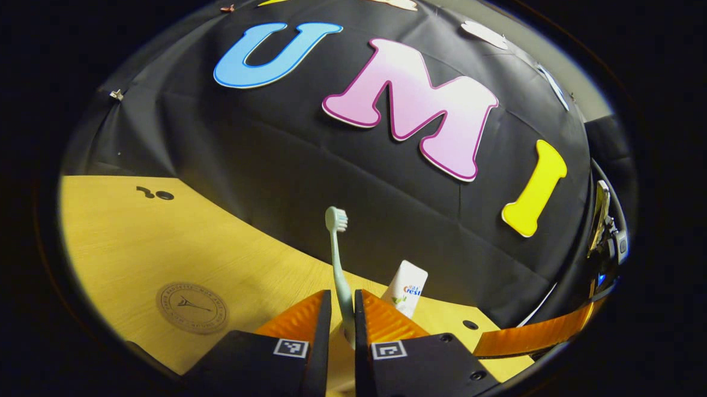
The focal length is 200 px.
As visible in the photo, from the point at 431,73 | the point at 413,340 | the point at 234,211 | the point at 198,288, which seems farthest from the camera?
the point at 234,211

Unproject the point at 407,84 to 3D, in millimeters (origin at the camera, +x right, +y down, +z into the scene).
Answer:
(116, -277, 333)

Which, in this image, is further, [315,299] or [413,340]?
[315,299]

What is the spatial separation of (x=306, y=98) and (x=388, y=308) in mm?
419

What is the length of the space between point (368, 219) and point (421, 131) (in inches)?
9.42

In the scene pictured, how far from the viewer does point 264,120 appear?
36.7 cm

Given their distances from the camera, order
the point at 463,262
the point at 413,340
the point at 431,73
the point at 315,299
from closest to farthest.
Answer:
the point at 413,340 < the point at 315,299 < the point at 431,73 < the point at 463,262

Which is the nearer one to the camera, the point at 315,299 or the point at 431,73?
the point at 315,299

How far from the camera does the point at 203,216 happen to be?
0.362 meters

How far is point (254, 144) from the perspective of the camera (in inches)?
15.36

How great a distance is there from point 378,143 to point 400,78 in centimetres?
18.1

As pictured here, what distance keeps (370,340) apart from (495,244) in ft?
1.609

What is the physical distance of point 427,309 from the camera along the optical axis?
0.375 metres

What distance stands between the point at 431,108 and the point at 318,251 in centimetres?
46.1

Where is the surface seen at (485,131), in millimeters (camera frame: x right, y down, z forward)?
(310, -181, 347)

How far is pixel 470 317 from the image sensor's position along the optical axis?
0.368 meters

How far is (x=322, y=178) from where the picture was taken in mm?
399

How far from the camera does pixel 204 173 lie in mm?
436

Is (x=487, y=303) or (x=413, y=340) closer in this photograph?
(x=413, y=340)

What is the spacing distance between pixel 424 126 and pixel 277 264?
0.441 m

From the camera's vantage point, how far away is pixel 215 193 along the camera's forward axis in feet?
1.495

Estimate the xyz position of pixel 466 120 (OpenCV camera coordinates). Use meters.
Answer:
(0.254, -0.200, 0.345)

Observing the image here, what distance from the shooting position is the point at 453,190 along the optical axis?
375mm
